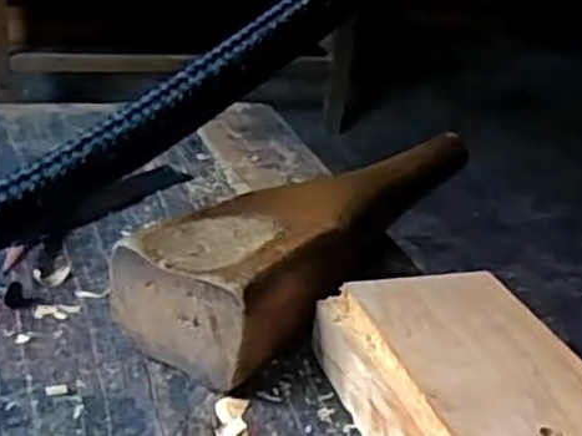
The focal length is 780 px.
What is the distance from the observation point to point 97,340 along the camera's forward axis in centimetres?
32.1

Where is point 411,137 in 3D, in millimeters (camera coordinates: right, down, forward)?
(333, -221, 2158)

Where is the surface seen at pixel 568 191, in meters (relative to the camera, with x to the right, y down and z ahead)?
(0.640, -0.062, 1.800)

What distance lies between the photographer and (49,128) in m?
0.510

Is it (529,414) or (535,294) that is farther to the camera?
(535,294)

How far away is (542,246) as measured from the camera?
1.544 metres

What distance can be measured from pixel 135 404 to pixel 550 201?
158.4cm

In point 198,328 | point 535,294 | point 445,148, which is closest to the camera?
point 198,328

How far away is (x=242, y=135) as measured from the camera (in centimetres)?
53.7

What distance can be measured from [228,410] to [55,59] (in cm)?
142.4

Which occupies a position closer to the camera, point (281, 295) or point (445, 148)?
point (281, 295)

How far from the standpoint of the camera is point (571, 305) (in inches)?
51.49

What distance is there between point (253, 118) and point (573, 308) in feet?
3.033

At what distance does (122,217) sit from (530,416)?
0.240m

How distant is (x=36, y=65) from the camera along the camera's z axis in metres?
1.591

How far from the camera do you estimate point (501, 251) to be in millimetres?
1505

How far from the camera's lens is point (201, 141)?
0.523 metres

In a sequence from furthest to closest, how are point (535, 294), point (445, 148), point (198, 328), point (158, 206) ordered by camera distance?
1. point (535, 294)
2. point (445, 148)
3. point (158, 206)
4. point (198, 328)

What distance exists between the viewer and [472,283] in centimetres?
33.2

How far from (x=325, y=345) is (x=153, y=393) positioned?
0.069 metres

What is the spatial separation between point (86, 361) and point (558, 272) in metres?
1.268

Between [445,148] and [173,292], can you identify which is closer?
[173,292]

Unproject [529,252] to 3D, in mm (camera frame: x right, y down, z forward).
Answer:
(459, 66, 1509)
